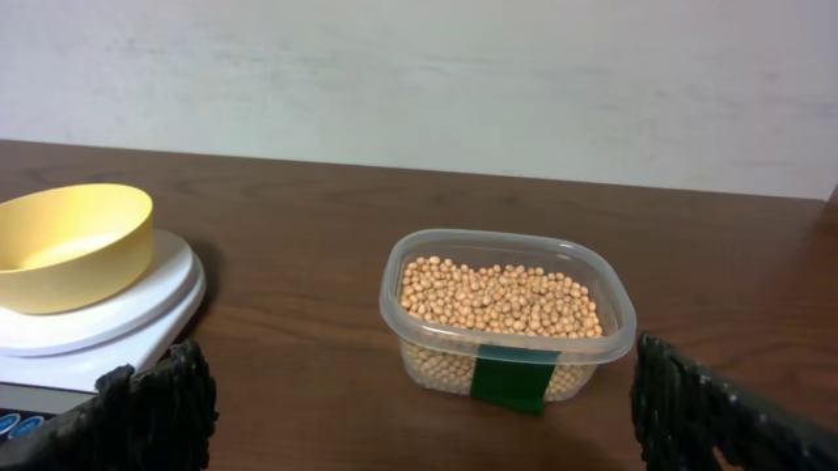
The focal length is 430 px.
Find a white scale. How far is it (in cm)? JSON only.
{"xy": [106, 321], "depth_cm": 29.0}
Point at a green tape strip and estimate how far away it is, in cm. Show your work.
Pixel: (511, 377)
Opposite edges: (475, 369), (548, 384)
Size in the image = √((548 - 475)² + (384 - 369)²) = 75 px
True size ≈ 4.7 cm
Depth = focal length · true size / size in the image = 430 · 4.7 / 75 = 26.9 cm
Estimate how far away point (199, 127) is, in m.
0.607
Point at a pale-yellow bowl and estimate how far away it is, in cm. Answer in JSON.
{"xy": [72, 245], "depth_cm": 34.1}
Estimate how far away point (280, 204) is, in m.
0.521
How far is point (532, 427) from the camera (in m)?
0.272
